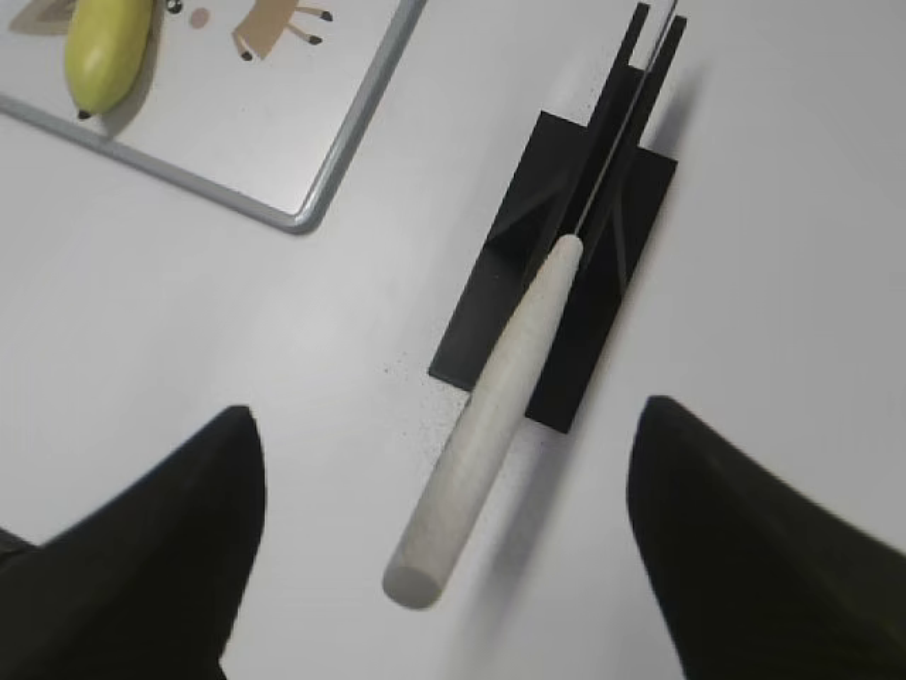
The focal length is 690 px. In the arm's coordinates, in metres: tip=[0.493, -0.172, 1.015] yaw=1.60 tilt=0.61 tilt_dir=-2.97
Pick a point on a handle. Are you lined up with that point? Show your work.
Handle: pixel (489, 427)
Spot straight below the gripper: (473, 451)
Gap right in the image ≈ 0.005 m
Gap up in the image ≈ 0.007 m
Image right, in the arm's axes = (cos(yaw), sin(yaw)) = (cos(1.60), sin(1.60)) = (-0.029, 1.000)
Image up, in the arm's axes = (-sin(yaw), cos(yaw)) = (-1.000, -0.029)
Move = gap right * image right + gap up * image up = 0.005 * (-0.029, 1.000) + 0.007 * (-1.000, -0.029) = (-0.007, 0.005) m
New position = tip + move = (0.493, -0.172) + (-0.007, 0.005) = (0.486, -0.167) m
Length of the move = sqrt((-0.007)^2 + 0.005^2) = 0.009 m
Lined up (within 0.02 m)? 0.009 < 0.02, so yes
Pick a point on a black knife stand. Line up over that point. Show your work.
Black knife stand: pixel (615, 295)
Spot straight below the gripper: (473, 451)
Gap right in the image ≈ 0.067 m
Gap up in the image ≈ 0.074 m
Image right, in the arm's axes = (cos(yaw), sin(yaw)) = (cos(1.60), sin(1.60)) = (-0.029, 1.000)
Image up, in the arm's axes = (-sin(yaw), cos(yaw)) = (-1.000, -0.029)
Move = gap right * image right + gap up * image up = 0.067 * (-0.029, 1.000) + 0.074 * (-1.000, -0.029) = (-0.076, 0.065) m
New position = tip + move = (0.493, -0.172) + (-0.076, 0.065) = (0.417, -0.107) m
Length of the move = sqrt((-0.076)^2 + 0.065^2) = 0.100 m
Already lined up (within 0.02 m)? 0.100 >= 0.02, so no
